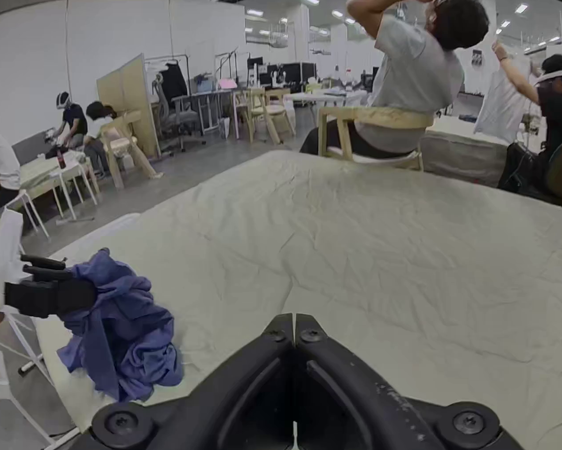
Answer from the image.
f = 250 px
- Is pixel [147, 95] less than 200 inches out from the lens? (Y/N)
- Y.
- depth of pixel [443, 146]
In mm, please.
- About 1499 millimetres.
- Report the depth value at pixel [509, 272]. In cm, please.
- About 38.3 centimetres.
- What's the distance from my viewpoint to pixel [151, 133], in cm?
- About 274.2 centimetres.
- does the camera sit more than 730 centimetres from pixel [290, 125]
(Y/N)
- N.
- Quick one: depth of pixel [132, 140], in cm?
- About 223.3 centimetres.
